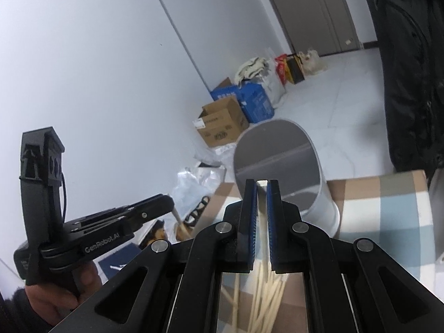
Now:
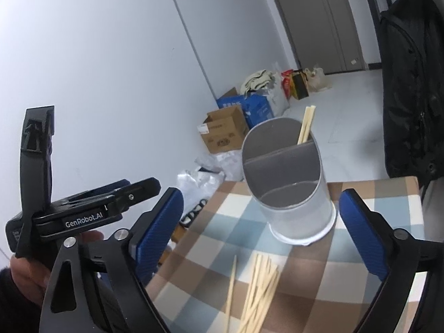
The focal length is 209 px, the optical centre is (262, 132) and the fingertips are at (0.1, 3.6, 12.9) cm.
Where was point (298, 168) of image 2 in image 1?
[296, 174]
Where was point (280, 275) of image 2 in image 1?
[284, 286]
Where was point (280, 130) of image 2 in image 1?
[274, 133]
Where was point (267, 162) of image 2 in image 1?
[261, 170]
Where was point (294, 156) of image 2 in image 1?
[291, 163]
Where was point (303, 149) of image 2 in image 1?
[300, 155]
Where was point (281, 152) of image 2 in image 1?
[276, 159]
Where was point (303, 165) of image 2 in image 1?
[301, 171]
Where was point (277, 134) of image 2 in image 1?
[271, 138]
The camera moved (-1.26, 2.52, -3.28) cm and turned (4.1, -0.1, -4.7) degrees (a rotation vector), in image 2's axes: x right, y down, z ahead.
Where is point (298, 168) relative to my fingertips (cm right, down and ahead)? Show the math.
Same point in image 1: (296, 174)
Lens distortion: small
With the camera's turn undone = (296, 174) rotated by (-4.1, 0.1, 4.7) degrees = (293, 193)
Shift in y = 193 − 168 = 25 px
Pixels from centre = 193 − 132 = 61 px
Depth = (focal length × move down − pixels from centre × move ahead) / shift = (209 × 2.52 − 61 × (-3.28)) / 25 = (526.68 − (-200.08)) / 25 = 726.76 / 25 = 29.1 cm
Right of the camera ≈ 5.1 cm
Down from the camera ≈ 5.2 cm
Offset = (right, down, depth) − fingertips = (5.1, 5.2, 29.1) − (0.1, 3.6, 12.9) = (5.0, 1.6, 16.2) cm
Between the fingers? no
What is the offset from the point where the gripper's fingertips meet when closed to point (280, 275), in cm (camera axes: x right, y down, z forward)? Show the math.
Same point in image 1: (284, 286)
Lens distortion: too large to triangulate
Depth ≈ 25.6 cm
Right of the camera ≈ 2.7 cm
Down from the camera ≈ 21.2 cm
Offset = (right, down, depth) − fingertips = (2.7, 21.2, 25.6) − (0.1, 3.6, 12.9) = (2.6, 17.6, 12.7) cm
Between the fingers? no
